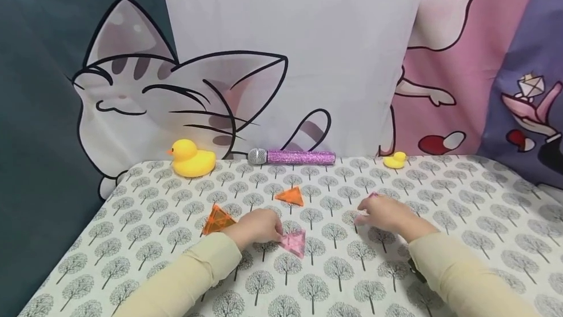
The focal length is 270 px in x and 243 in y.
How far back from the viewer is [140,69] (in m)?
0.617

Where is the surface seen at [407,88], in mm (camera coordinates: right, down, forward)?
(298, -183, 689)

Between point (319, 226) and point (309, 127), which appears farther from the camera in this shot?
point (309, 127)

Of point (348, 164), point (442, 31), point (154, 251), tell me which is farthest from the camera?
point (348, 164)

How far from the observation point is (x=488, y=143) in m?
0.742

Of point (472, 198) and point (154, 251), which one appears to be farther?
point (472, 198)

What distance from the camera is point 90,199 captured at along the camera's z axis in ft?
1.799

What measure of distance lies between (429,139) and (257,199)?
511 mm

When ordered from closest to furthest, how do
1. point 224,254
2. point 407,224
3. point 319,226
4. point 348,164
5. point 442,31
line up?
point 224,254
point 407,224
point 319,226
point 442,31
point 348,164

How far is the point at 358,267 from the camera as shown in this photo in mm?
472

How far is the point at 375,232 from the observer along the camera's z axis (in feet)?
1.780

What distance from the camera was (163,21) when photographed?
56.0 cm

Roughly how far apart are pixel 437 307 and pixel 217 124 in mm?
615

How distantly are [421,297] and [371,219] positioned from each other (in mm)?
146

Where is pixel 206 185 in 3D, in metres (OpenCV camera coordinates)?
(-0.193, 0.077, 0.668)

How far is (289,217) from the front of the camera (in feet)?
1.877

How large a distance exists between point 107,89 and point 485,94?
0.901m

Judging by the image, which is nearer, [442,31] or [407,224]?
[407,224]

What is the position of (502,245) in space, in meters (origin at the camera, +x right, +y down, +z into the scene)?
(0.400, 0.178, 0.527)

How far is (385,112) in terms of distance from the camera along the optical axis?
2.314 ft

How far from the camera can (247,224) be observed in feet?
1.415

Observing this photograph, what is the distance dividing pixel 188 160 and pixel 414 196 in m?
0.563

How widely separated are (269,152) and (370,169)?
0.893ft
